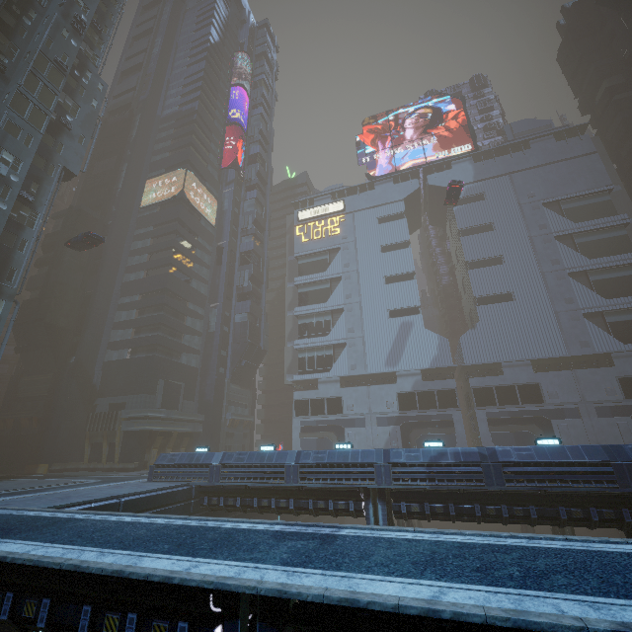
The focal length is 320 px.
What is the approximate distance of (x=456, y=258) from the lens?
56.9 m

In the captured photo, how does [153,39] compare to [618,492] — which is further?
[153,39]

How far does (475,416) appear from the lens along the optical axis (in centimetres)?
4175

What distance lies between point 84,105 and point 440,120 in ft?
185

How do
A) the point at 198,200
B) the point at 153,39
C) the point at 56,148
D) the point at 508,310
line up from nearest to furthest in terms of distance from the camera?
1. the point at 56,148
2. the point at 508,310
3. the point at 198,200
4. the point at 153,39

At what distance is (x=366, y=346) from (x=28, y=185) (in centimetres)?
4332

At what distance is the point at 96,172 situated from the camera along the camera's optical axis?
182 feet

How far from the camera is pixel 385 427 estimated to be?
1731 inches

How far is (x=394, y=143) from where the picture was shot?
6112cm

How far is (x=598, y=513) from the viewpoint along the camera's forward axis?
1592 centimetres

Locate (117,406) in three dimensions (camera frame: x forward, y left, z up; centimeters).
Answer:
(3903, 2458, -1116)

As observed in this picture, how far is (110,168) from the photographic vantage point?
173 ft

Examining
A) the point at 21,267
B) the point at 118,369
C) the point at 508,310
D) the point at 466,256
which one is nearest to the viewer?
the point at 21,267

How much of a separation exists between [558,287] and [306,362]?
37.5 m

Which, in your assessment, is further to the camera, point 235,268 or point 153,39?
point 153,39

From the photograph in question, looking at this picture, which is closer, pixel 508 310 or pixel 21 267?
pixel 21 267

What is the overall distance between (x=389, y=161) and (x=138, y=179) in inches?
1773

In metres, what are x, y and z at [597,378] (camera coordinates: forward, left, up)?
(38.19, -34.07, -7.58)

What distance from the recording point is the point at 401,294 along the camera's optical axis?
50.1 metres

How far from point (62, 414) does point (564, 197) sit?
74.0 m

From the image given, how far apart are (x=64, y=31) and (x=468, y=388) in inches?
2520

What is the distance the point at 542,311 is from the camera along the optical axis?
42625 millimetres

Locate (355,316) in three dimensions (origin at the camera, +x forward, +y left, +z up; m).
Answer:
(51.41, -6.35, -0.08)
